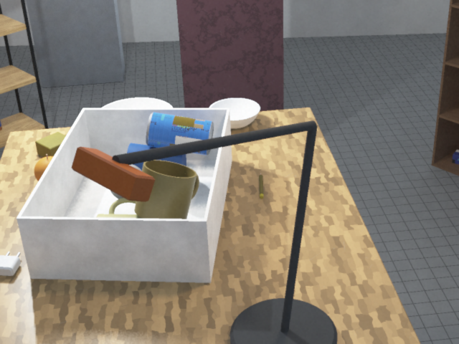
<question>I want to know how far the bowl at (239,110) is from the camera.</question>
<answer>169 centimeters.</answer>
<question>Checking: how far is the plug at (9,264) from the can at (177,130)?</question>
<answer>39 centimeters.</answer>
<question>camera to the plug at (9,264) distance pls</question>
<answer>121 centimeters.</answer>
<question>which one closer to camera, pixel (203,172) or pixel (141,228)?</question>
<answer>Pixel (141,228).</answer>
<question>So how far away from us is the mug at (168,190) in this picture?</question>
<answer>118 centimeters.</answer>
